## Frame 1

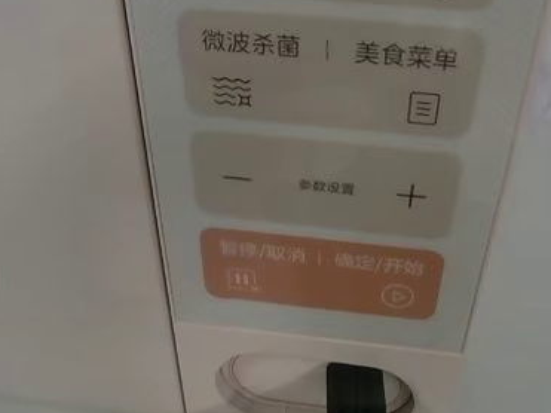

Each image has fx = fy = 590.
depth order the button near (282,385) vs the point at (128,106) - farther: the button near (282,385)
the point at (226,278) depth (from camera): 15 cm
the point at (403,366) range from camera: 16 cm
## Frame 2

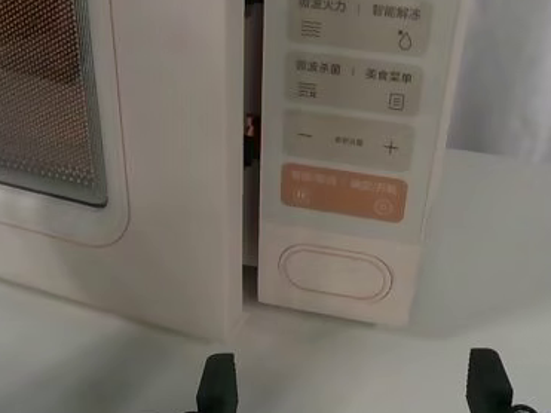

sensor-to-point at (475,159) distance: 50 cm
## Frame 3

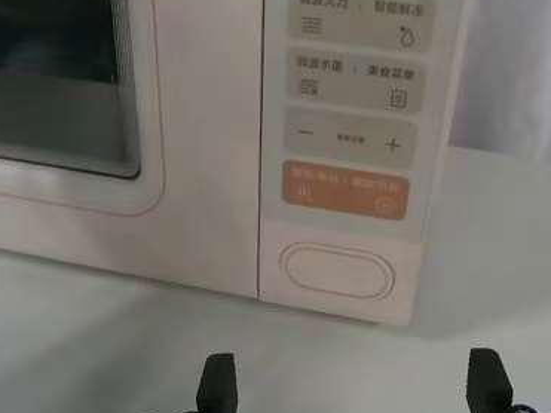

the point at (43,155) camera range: 31 cm
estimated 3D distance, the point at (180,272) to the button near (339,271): 9 cm
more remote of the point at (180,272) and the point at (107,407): the point at (180,272)
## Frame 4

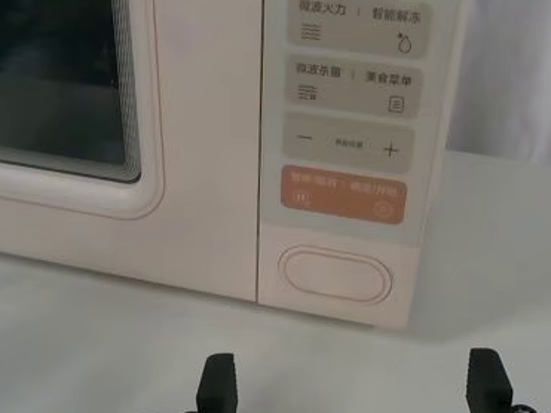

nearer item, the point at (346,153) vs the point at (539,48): the point at (346,153)
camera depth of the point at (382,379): 29 cm
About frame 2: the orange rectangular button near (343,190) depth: 27 cm
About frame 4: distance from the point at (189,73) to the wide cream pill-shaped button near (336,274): 12 cm
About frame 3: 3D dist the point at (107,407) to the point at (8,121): 15 cm
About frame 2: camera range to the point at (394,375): 29 cm
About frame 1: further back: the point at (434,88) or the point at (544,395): the point at (544,395)
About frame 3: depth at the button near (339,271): 29 cm
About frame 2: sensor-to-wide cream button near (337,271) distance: 29 cm
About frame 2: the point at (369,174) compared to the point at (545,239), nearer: the point at (369,174)
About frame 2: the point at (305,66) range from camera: 25 cm
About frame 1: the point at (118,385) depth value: 19 cm
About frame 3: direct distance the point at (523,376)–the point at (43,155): 27 cm
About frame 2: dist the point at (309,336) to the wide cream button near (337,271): 4 cm
